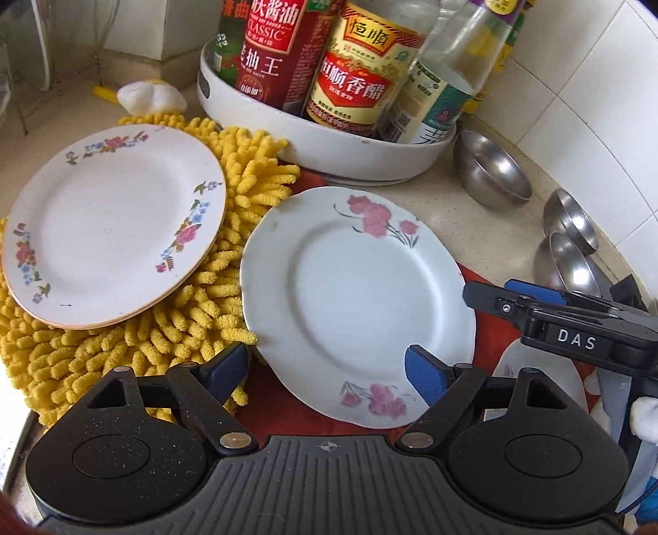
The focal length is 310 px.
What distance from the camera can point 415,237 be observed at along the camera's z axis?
9.75 inches

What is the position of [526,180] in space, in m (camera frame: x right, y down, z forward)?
(0.260, -0.127, 0.329)

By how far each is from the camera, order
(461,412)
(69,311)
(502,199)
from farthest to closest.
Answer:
1. (502,199)
2. (69,311)
3. (461,412)

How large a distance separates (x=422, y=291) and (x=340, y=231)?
3.08 inches

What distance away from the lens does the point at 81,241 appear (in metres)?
0.153

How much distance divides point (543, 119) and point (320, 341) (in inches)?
19.44

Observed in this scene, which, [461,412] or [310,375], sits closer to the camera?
[461,412]

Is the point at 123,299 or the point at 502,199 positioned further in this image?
the point at 502,199

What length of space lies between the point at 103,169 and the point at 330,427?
245 mm

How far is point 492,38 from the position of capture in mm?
163

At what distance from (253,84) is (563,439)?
265mm

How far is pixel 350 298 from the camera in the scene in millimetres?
205

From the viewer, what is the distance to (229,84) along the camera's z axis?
241 millimetres

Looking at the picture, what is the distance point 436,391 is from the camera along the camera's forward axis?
118mm

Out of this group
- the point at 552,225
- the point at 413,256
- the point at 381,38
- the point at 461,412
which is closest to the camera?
the point at 461,412

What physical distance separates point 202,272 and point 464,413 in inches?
5.74

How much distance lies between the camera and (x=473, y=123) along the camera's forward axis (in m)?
0.413

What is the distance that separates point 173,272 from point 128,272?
32 mm

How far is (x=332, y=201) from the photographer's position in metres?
0.231

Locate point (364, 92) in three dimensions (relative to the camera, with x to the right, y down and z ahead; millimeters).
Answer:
(26, -135, 195)

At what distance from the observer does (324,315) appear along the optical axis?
19.2cm

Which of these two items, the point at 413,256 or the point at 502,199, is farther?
the point at 502,199

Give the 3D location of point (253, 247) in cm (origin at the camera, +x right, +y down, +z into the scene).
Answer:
(-4.6, -1.9, 18.5)
